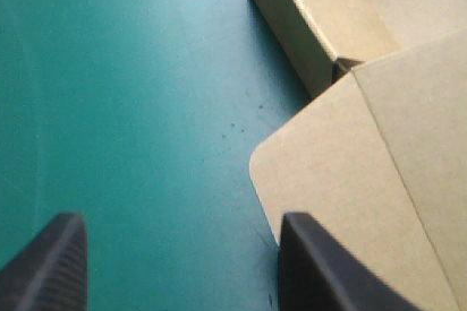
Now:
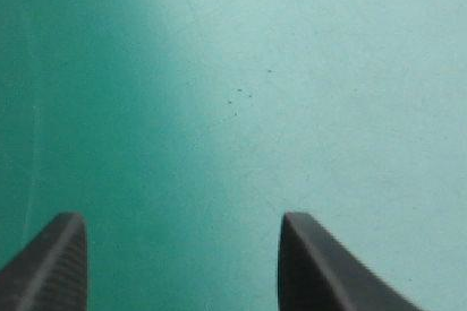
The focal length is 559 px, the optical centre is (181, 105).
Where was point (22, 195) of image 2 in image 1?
[26, 222]
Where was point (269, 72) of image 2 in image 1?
[260, 108]
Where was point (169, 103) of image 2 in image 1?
[166, 135]
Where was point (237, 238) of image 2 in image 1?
[230, 267]
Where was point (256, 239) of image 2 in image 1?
[248, 269]
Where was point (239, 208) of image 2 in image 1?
[232, 239]
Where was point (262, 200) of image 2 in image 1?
[253, 232]
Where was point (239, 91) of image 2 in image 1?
[232, 125]
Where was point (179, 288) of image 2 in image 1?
out of view
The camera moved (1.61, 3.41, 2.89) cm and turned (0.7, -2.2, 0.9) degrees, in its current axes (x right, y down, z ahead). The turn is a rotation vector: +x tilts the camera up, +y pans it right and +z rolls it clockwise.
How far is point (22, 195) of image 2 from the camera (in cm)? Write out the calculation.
In image 1: (26, 222)
Lens distortion: small
Corrected for the turn = (26, 222) rotated by (-0.7, 2.2, -0.9) degrees = (50, 230)
Disparity in y = 230 - 195 = 35 px
Pixels from centre = 230 - 105 = 125 px
Depth = (focal length × move down - pixels from centre × move ahead) / disparity = (559 × 3.41 - 125 × 2.89) / 35 = (1906.19 - 361.25) / 35 = 1544.94 / 35 = 44.1 cm
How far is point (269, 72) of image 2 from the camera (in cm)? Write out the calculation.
In image 1: (260, 108)
Lens distortion: small
Corrected for the turn = (260, 108) rotated by (-0.7, 2.2, -0.9) degrees = (282, 113)
Disparity in y = 113 - 72 = 41 px
Pixels from centre = 113 - 105 = 8 px
Depth = (focal length × move down - pixels from centre × move ahead) / disparity = (559 × 3.41 - 8 × 2.89) / 41 = (1906.19 - 23.12) / 41 = 1883.07 / 41 = 45.9 cm
